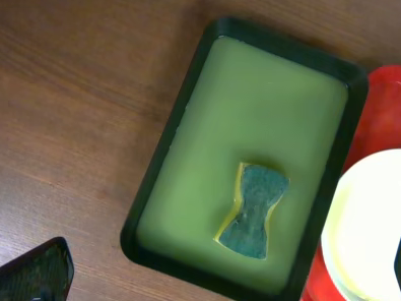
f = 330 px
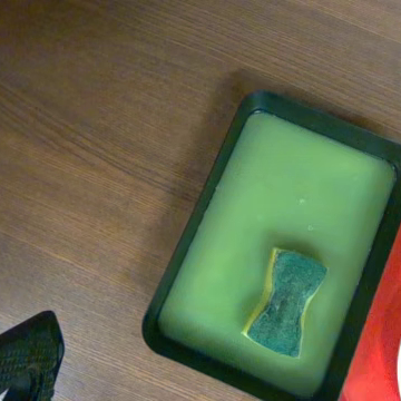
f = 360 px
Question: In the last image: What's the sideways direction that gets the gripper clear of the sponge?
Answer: left

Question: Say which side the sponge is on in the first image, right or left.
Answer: right

